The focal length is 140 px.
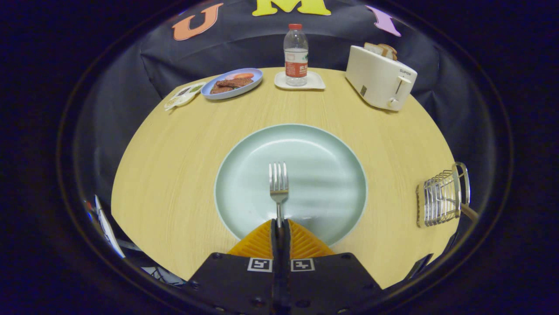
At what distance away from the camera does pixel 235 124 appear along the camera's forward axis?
266 millimetres

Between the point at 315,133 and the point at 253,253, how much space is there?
20.2cm

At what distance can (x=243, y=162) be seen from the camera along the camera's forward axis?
0.207 m

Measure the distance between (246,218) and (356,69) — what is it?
0.473 metres

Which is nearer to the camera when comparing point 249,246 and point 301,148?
point 249,246

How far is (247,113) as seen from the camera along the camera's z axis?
0.932ft

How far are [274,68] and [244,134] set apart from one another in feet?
1.350

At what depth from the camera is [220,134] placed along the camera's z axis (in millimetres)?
255

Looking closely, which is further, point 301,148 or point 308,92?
point 308,92

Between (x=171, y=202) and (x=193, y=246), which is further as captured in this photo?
(x=171, y=202)

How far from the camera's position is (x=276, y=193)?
0.583 feet

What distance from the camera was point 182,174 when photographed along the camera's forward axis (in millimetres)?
208

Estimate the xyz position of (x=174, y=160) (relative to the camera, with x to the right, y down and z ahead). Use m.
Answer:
(-0.224, -0.001, 0.225)

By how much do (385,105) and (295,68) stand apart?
25.2 centimetres

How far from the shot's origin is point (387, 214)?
16.1cm

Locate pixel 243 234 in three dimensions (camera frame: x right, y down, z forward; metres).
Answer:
(-0.049, 0.103, 0.145)

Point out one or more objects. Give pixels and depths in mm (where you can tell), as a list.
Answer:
- toaster [380, 78]: 200 mm
- fork [278, 186]: 186 mm
- water bottle [295, 54]
- wire cutlery holder [441, 199]
- pale green plate [244, 175]: 198 mm
- table [175, 152]: 235 mm

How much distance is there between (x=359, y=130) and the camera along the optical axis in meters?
0.252
